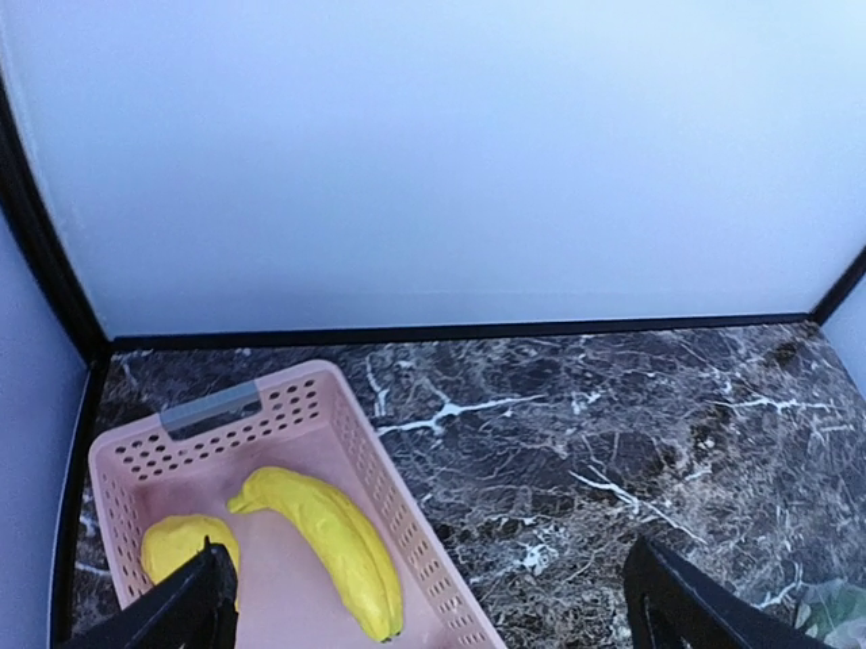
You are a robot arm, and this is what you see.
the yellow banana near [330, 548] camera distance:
0.280 metres
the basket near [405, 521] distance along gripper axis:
0.163 metres
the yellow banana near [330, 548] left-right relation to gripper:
Left
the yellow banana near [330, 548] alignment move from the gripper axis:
Left by 0.063 metres, down by 0.161 metres
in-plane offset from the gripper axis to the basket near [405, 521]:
Left by 0.015 metres, down by 0.163 metres
